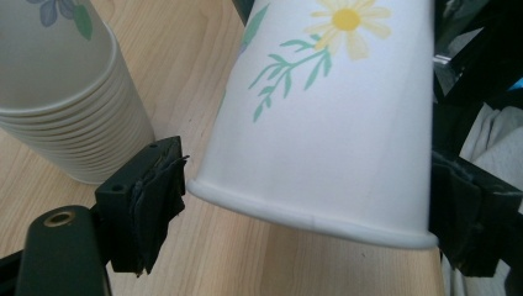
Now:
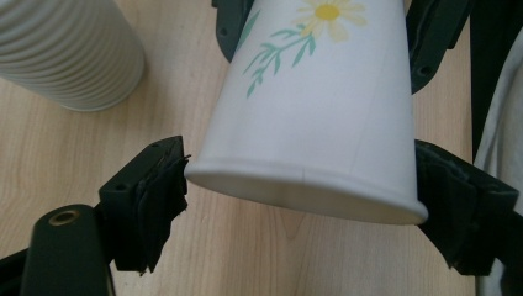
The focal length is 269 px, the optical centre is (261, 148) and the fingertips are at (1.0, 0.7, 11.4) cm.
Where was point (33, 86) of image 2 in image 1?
[50, 154]
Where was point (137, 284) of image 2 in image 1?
out of view
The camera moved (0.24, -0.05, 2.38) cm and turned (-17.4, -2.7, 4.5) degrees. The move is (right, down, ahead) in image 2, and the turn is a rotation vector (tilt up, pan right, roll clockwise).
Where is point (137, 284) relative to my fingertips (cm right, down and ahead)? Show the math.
Match in image 1: out of view, so can't triangulate
Depth: about 16.4 cm
Right of the camera = (x - centre x) * depth / focal length = (137 - 261) * 16.4 / 269 = -7.6 cm
Down from the camera = (y - centre y) * depth / focal length = (284 - 148) * 16.4 / 269 = 8.3 cm
Offset = (right, down, depth) - fingertips = (-7.6, 8.3, 16.4) - (1.0, 0.7, 11.4) = (-8.6, 7.6, 5.0) cm
Between the fingers? no
